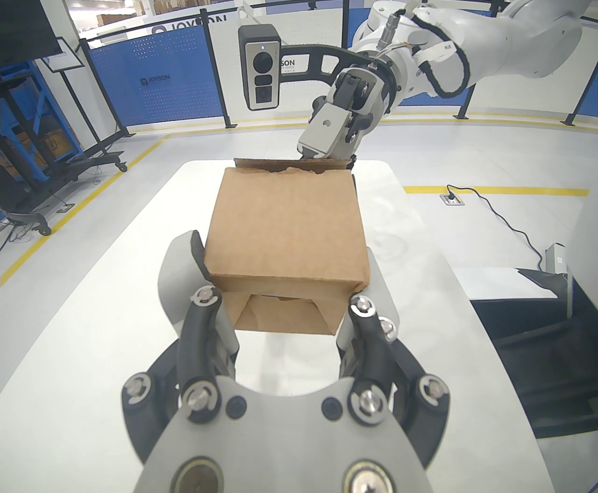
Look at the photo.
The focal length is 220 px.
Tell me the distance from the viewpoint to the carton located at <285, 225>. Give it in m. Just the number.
0.11

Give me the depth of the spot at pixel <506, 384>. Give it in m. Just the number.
0.22

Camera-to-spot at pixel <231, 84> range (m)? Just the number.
2.54

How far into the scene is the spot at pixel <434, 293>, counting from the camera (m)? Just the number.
0.31

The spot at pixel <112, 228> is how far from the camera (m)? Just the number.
1.50

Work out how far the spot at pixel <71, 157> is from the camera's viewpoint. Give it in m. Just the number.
2.27

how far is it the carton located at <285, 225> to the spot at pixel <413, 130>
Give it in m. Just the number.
2.94

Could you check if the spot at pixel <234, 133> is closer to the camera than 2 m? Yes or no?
no

